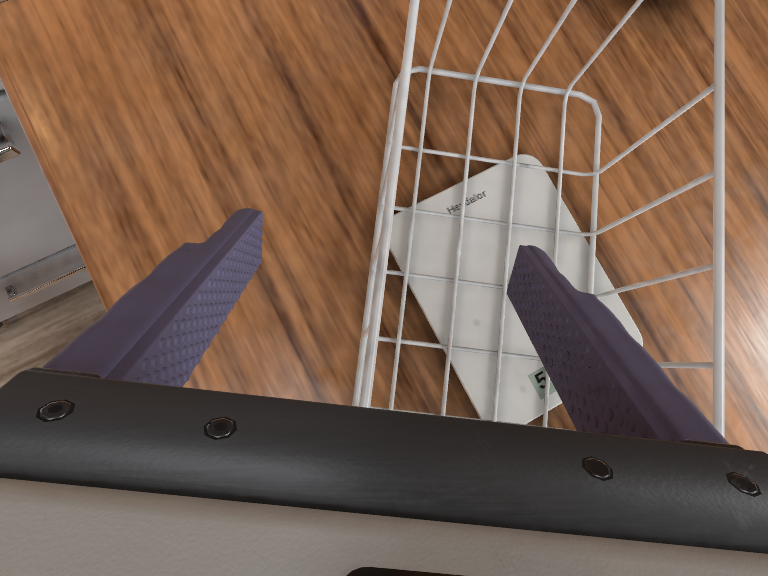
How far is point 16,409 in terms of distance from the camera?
0.225 ft

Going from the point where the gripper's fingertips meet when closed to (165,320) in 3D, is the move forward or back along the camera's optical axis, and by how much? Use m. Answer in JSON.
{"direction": "back", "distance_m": 0.093}

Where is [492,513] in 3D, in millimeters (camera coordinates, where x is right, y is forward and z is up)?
(15, 63, -30)

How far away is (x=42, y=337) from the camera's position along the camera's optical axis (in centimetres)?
126.5

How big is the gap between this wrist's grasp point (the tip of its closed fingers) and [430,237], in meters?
0.228

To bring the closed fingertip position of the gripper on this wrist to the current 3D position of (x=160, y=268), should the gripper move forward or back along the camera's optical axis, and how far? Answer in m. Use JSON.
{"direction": "back", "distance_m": 0.070}

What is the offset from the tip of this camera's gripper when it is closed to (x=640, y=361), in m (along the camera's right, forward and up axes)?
(0.067, -0.081, -0.035)

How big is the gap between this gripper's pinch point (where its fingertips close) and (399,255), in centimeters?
21.8

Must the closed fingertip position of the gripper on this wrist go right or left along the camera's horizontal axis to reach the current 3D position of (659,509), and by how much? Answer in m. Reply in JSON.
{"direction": "right", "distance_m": 0.038}

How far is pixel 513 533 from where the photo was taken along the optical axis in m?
0.061

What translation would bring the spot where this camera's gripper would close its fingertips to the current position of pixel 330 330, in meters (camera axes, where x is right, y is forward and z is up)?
(-0.051, 0.219, -0.054)

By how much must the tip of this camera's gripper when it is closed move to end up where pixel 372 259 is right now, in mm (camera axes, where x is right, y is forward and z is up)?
(-12, 208, 10)

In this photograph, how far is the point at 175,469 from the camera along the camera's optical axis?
2.48 inches

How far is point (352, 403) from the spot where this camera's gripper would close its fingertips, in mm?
222

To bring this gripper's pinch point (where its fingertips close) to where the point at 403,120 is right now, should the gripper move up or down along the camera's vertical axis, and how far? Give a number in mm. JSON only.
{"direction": "up", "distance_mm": 83}

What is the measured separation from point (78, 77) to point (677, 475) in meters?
0.550

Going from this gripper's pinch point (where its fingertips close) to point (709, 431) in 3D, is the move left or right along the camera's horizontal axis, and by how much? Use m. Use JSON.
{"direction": "right", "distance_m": 0.069}

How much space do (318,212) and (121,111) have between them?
0.684 feet

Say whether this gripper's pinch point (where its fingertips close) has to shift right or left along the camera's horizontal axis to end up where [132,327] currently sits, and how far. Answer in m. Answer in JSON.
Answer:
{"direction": "left", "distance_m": 0.060}

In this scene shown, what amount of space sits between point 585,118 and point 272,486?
20.24 inches
